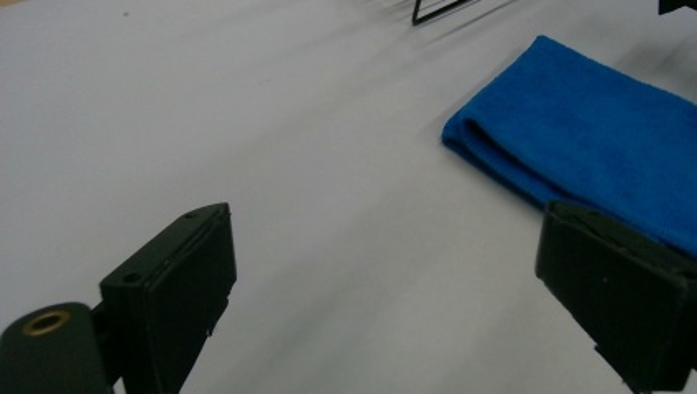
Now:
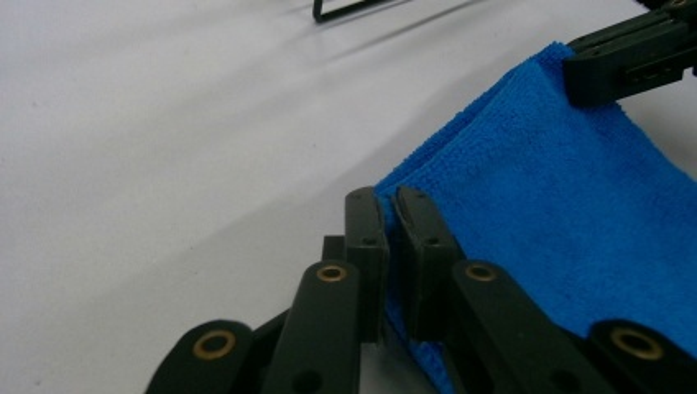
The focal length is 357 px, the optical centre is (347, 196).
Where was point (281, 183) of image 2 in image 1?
[415, 104]
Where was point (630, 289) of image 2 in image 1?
[626, 144]
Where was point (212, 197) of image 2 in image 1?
[383, 110]
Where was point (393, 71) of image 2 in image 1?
[464, 47]
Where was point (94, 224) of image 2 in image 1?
[333, 121]
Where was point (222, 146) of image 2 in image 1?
[381, 89]
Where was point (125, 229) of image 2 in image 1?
[348, 123]
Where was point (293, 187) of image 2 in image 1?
[421, 106]
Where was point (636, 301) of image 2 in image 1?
[630, 149]
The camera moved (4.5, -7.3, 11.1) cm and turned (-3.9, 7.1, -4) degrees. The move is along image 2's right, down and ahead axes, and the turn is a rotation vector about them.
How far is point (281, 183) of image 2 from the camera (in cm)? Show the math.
Match in image 1: (415, 104)
Lens distortion: small
Corrected for the turn = (415, 104) rotated by (3.9, -7.1, 4) degrees = (378, 83)
Shift in y = 83 − 183 = -100 px
Pixels from centre = 83 − 196 = -113 px
Depth = (focal length × move down − pixels from centre × move ahead) / shift = (357 × (-7.3) − (-113) × 11.1) / (-100) = (-2606.1 − (-1254.3)) / (-100) = -1351.8 / (-100) = 13.5 cm
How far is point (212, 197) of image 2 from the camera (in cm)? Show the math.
Match in image 1: (383, 110)
Lens distortion: small
Corrected for the turn = (383, 110) rotated by (3.9, -7.1, 4) degrees = (346, 86)
Shift in x = 346 − 212 = 134 px
Pixels from centre = 346 − 347 = -1 px
Depth = (focal length × move right − pixels from centre × move ahead) / shift = (357 × 4.5 − (-1) × 11.1) / 134 = (1606.5 − (-11.1)) / 134 = 1617.6 / 134 = 12.1 cm
